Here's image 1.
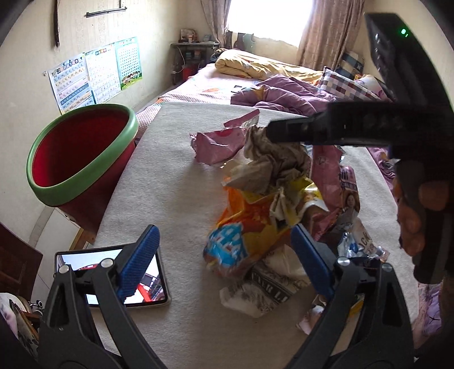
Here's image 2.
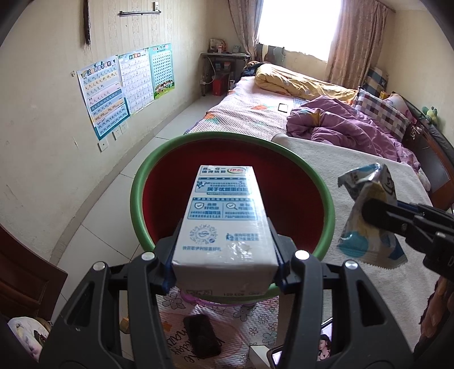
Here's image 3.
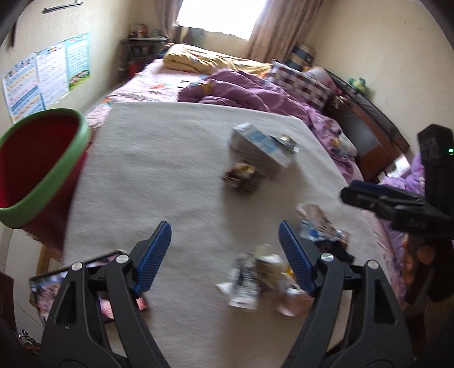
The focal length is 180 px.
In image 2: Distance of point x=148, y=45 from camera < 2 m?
Yep.

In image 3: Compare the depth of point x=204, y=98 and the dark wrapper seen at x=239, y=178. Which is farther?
Point x=204, y=98.

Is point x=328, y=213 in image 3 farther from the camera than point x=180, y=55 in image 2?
Nope.

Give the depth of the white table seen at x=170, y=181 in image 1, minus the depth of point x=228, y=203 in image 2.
0.123 m.

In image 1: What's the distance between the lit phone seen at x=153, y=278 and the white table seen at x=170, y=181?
0.131 m.

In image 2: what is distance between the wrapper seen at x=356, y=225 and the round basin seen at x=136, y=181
0.208 m.

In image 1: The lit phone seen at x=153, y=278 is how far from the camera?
0.143 m.

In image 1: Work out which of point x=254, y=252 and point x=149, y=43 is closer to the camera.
Point x=254, y=252.

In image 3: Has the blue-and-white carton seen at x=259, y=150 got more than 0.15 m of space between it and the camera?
Yep.

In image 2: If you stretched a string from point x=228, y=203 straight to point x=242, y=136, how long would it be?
0.185 m.

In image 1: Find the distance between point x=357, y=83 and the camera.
1.125 m.

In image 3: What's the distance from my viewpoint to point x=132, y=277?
0.063 m.

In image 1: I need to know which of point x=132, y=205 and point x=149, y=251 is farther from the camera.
Point x=132, y=205.

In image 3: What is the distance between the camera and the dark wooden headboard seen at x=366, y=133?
1.078 m.

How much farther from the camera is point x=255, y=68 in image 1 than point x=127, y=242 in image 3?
1.304 m.

